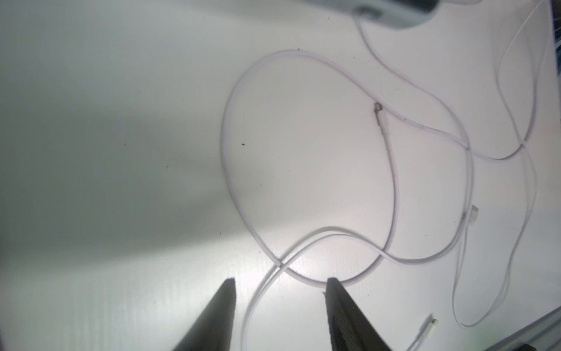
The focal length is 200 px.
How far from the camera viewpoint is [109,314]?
13.6 centimetres

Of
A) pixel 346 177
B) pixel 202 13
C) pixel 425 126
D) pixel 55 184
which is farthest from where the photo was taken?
pixel 425 126

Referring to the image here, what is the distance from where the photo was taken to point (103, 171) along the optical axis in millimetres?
137

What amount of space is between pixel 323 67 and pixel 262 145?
97mm

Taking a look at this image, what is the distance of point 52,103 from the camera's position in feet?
0.425

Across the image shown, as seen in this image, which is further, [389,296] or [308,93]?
[389,296]

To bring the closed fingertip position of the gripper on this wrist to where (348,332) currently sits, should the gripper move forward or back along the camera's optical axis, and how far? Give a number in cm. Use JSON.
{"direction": "back", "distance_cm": 2.9}

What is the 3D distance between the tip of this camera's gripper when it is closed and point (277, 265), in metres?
0.082

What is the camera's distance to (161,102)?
5.83 inches

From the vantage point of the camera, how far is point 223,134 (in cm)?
16.1

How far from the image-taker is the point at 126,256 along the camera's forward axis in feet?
0.458

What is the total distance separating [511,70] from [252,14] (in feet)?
1.284

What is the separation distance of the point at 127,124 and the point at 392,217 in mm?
257

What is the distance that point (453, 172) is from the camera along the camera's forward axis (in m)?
0.247

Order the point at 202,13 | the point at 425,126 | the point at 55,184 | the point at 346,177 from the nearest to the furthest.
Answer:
the point at 55,184
the point at 202,13
the point at 346,177
the point at 425,126

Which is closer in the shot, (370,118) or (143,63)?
(143,63)

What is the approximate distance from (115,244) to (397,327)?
27.9 cm

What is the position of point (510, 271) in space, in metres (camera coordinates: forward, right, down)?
(0.280, 0.330, 0.131)

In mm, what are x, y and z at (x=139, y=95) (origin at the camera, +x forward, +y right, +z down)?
(144, -103, -54)

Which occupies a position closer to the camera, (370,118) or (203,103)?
(203,103)

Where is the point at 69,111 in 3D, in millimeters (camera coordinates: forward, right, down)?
(132, -142, -40)

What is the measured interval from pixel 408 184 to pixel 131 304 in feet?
0.906

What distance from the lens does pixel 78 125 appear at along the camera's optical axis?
13.3 cm

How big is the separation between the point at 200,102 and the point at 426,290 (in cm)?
30.4

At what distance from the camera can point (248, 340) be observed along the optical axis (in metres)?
0.164

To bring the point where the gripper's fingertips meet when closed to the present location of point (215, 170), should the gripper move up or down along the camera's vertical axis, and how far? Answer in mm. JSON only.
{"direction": "up", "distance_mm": 53}

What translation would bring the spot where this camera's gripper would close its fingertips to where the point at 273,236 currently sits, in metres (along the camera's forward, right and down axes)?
(0.078, -0.005, 0.001)
